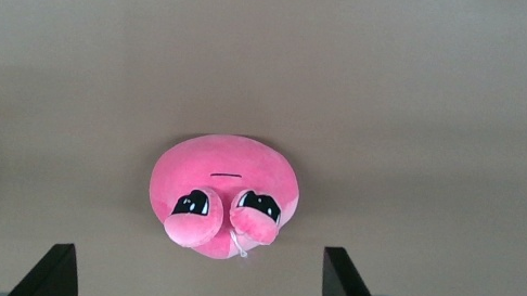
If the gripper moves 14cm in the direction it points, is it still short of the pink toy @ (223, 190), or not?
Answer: Yes
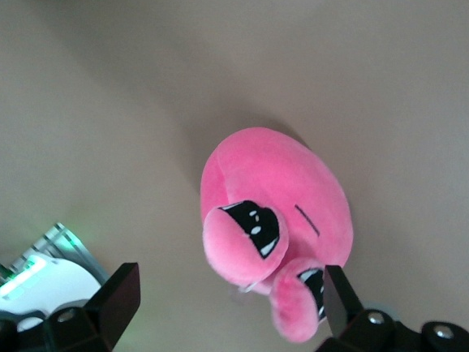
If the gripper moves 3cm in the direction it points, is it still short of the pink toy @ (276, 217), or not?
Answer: Yes
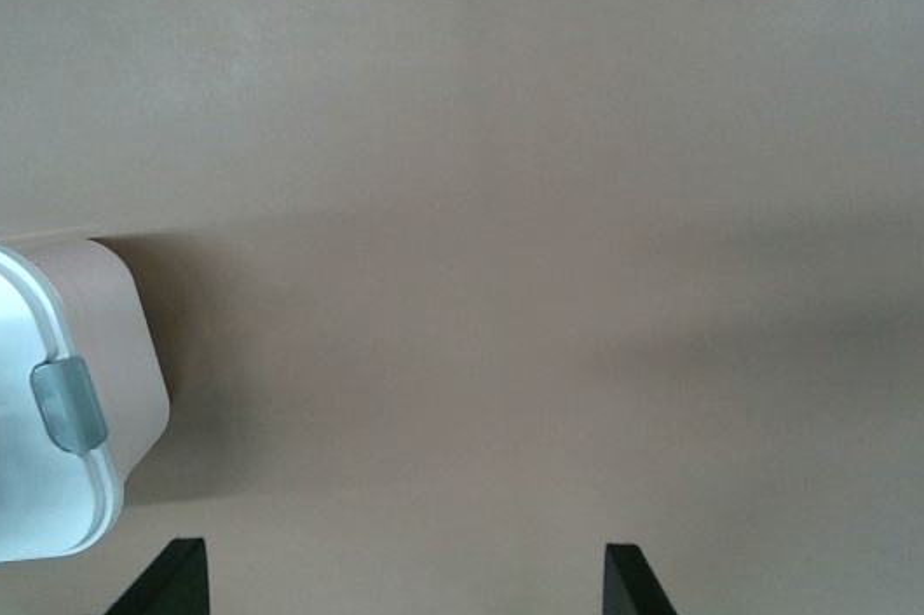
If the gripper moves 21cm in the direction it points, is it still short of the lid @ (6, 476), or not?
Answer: Yes
